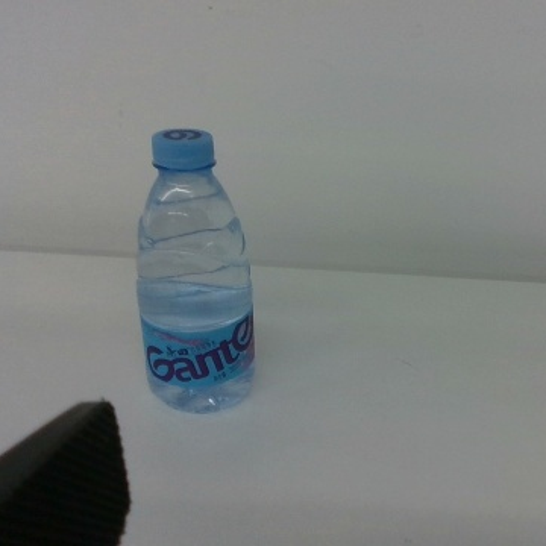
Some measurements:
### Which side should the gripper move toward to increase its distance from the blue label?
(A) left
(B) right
(B) right

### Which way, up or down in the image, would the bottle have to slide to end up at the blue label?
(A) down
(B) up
(A) down

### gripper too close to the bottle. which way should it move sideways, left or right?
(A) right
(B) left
(A) right

